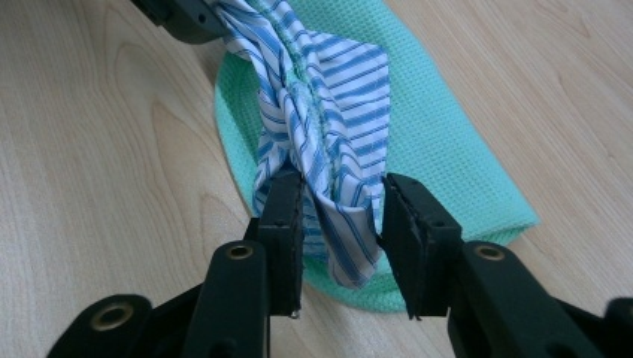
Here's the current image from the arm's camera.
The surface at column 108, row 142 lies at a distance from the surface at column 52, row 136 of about 25 millimeters.
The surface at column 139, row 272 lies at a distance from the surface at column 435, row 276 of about 118 millimeters.
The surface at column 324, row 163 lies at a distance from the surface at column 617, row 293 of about 166 millimeters.
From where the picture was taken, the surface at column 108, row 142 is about 153 millimeters away.
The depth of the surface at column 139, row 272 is 134 millimeters.
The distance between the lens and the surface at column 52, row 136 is 151 millimeters.
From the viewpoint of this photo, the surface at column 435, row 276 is 73 millimeters away.
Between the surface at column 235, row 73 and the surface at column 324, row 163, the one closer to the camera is the surface at column 324, row 163.
